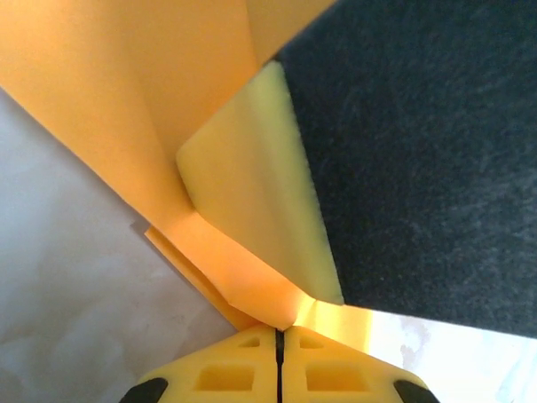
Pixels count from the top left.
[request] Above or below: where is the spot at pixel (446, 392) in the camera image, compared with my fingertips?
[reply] Below
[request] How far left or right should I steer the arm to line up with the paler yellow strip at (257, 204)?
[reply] Left: 0.4cm
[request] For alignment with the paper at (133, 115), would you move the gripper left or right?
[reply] Left
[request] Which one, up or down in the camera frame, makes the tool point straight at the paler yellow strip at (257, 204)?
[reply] Up
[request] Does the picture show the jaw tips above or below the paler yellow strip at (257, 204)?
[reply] Below
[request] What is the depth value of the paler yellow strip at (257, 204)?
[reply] 5.4cm
